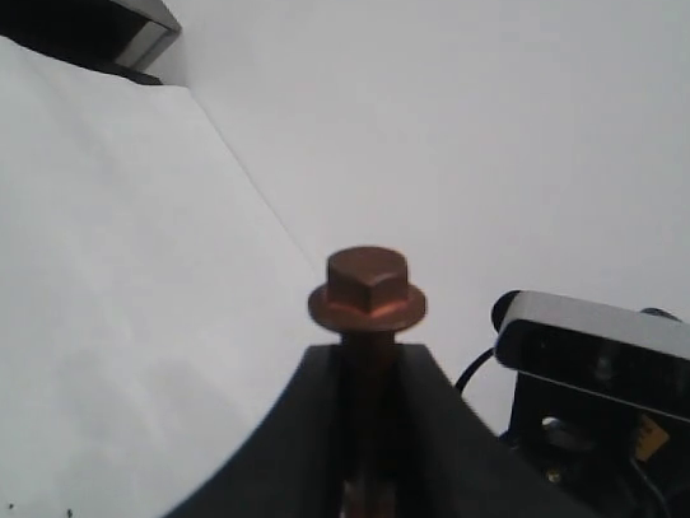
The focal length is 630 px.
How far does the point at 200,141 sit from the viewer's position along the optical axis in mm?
739

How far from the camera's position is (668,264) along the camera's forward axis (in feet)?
2.154

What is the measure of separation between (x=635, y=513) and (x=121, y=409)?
0.288 m

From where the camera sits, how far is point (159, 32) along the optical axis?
770mm

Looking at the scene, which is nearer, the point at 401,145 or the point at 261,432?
the point at 261,432

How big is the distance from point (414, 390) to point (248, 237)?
0.601 metres

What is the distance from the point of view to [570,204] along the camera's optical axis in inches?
26.62

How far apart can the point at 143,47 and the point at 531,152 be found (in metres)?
0.487

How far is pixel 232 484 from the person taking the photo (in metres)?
0.074

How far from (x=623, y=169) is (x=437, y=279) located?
0.761 feet

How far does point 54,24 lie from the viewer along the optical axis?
0.640 meters

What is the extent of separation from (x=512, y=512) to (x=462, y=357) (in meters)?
0.681

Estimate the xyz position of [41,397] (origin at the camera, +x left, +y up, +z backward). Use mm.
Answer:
(161, -73, -345)

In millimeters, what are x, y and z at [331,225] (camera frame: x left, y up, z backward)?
(16, 40, -761)

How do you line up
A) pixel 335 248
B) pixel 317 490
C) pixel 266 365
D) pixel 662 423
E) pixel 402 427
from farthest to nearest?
pixel 335 248 > pixel 266 365 > pixel 662 423 > pixel 402 427 > pixel 317 490

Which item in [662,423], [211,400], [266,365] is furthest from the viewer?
[266,365]

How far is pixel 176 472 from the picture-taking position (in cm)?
38.8

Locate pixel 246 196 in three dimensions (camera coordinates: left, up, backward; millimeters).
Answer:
(118, 75, -749)

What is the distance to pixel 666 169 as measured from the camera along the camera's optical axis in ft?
2.115

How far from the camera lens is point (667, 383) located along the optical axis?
199 mm

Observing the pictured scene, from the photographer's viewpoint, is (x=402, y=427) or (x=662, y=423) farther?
(x=662, y=423)

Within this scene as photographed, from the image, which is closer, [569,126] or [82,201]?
[82,201]

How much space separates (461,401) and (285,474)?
3.0cm
